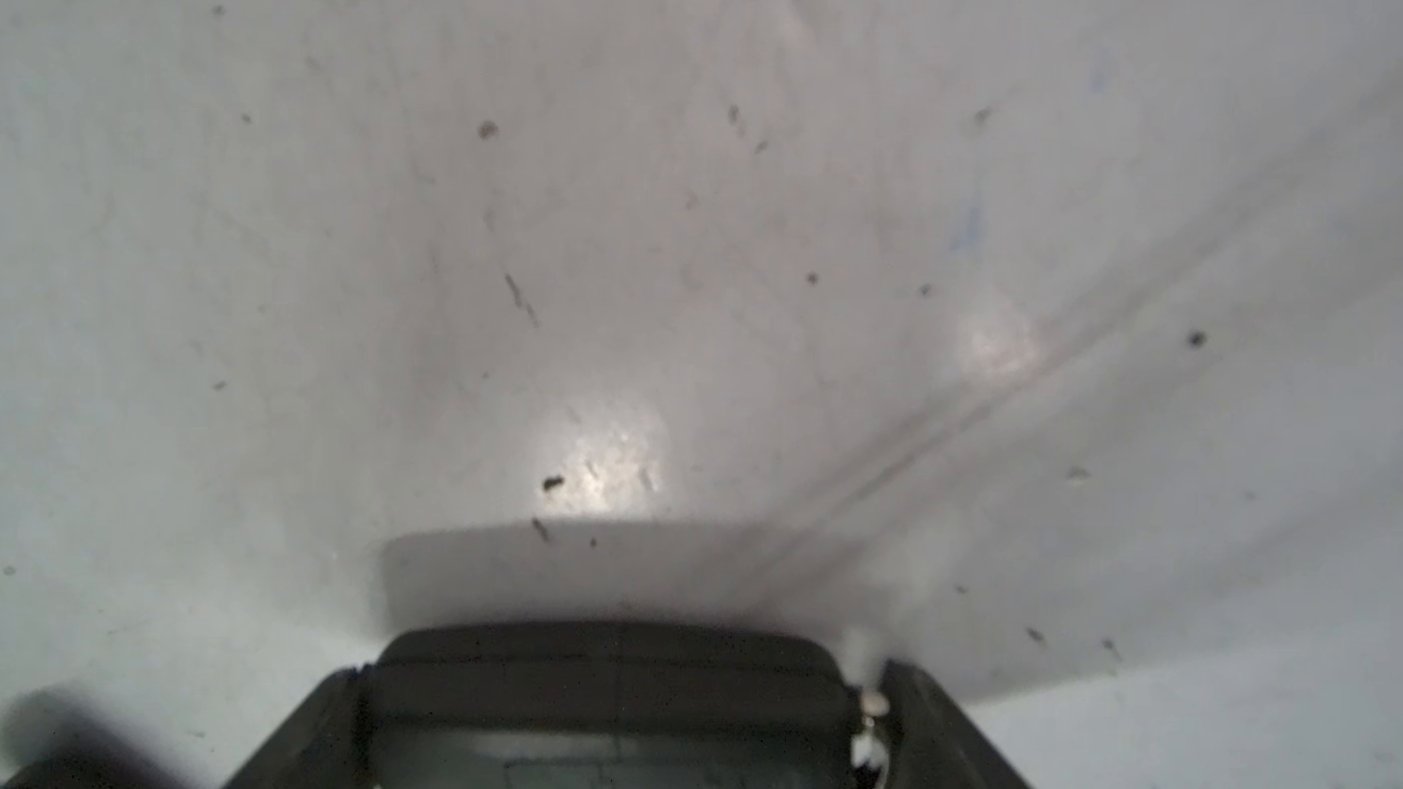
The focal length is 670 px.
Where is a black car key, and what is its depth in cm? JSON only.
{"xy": [591, 743], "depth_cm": 7.7}
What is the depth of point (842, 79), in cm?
6.1
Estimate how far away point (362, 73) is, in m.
0.066
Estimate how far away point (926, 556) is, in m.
0.080
